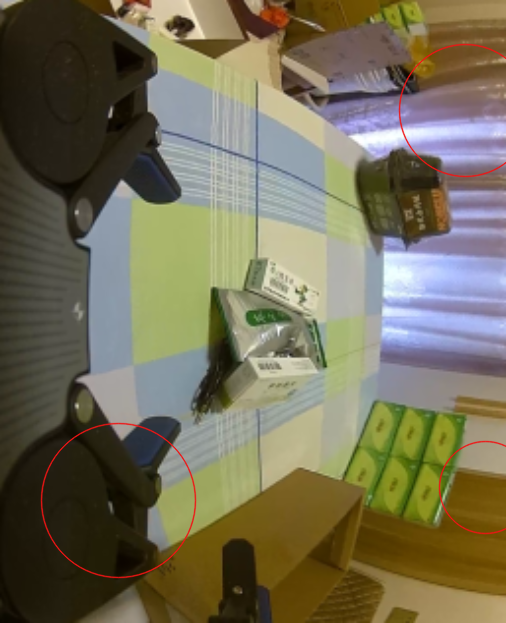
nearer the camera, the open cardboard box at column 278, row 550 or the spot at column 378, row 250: The open cardboard box at column 278, row 550.
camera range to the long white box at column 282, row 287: 15.5 in.
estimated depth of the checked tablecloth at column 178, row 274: 12.2 in.
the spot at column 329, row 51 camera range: 34.4 in.
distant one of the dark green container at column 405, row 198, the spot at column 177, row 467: The dark green container at column 405, row 198.
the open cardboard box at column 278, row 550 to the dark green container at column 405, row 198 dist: 23.5 in.
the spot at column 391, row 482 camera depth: 23.9 in.
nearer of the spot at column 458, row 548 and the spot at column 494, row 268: The spot at column 458, row 548.
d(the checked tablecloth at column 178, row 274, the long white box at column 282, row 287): 5.4 in.
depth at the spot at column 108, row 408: 10.1 in.
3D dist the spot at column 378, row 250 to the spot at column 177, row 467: 24.5 in.
